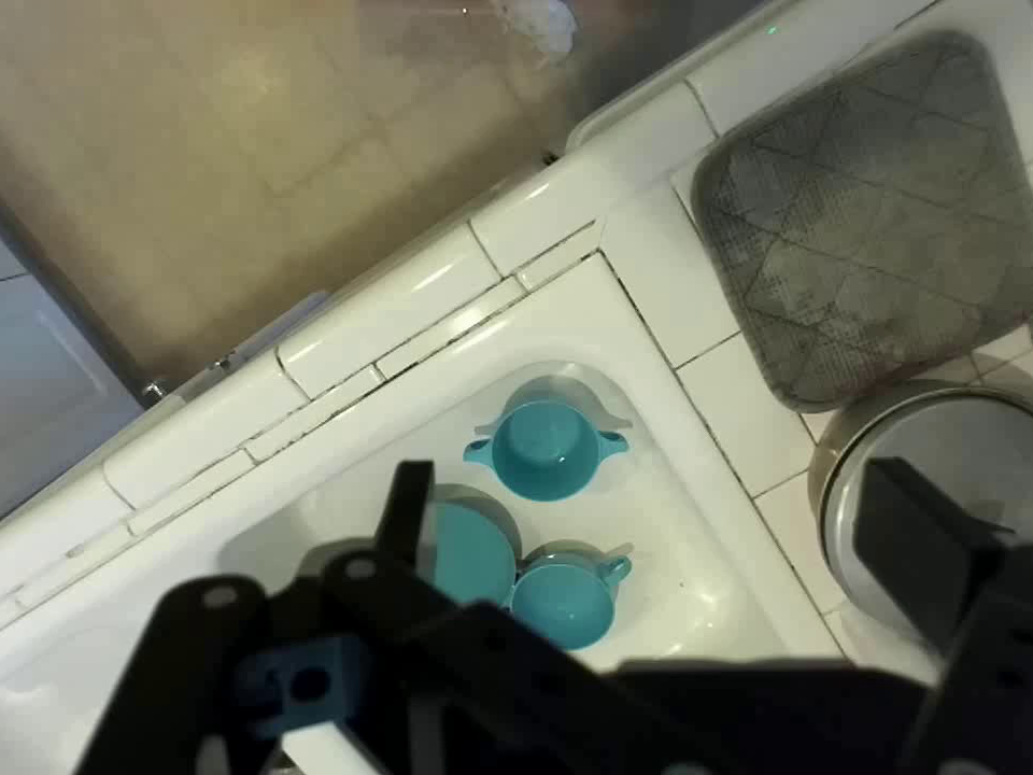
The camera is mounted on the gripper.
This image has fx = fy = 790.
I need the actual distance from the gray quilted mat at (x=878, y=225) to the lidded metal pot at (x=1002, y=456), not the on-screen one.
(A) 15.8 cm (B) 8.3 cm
(A)
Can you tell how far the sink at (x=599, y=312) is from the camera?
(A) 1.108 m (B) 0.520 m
(B)
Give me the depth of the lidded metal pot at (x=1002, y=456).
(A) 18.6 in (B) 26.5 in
(A)
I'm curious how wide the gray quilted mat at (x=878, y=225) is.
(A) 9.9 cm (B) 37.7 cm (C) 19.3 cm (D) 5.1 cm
(C)
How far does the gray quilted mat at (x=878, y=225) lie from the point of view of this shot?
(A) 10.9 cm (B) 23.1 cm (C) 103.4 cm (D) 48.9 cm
(D)
